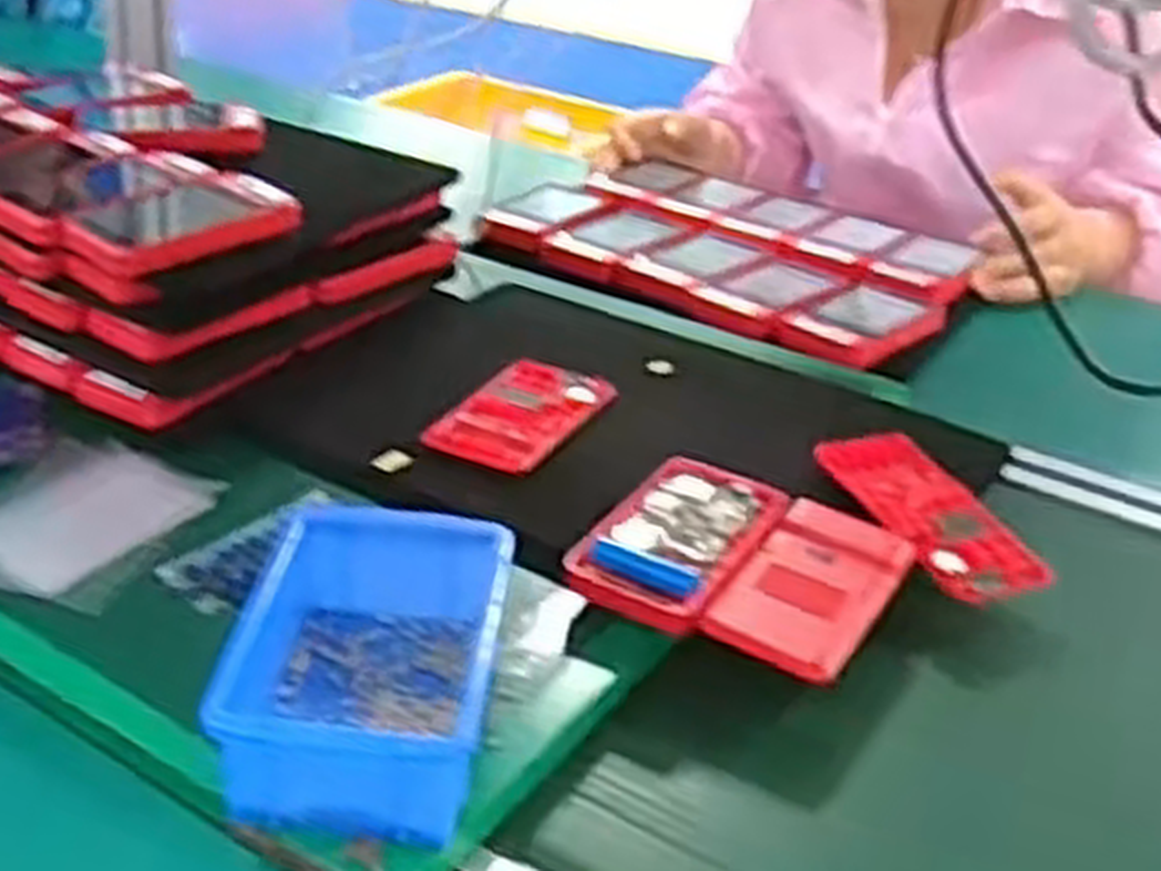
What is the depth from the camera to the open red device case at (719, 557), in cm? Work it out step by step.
Opposite edges: (602, 517), (878, 619)
Actual span across the view ≈ 13.7 cm
Apparent span = √((878 − 602)² + (619 − 517)²) = 294 px
Focal length ≈ 1410 px
Depth = focal length × actual span ÷ apparent span = 1410 × 13.7 ÷ 294 = 65.7 cm
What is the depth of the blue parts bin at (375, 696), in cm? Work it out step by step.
Opposite edges: (377, 506), (322, 832)
Actual span across the view ≈ 13.3 cm
Apparent span = √((377 − 322)² + (832 − 506)²) = 331 px
Depth = focal length × actual span ÷ apparent span = 1410 × 13.3 ÷ 331 = 56.7 cm
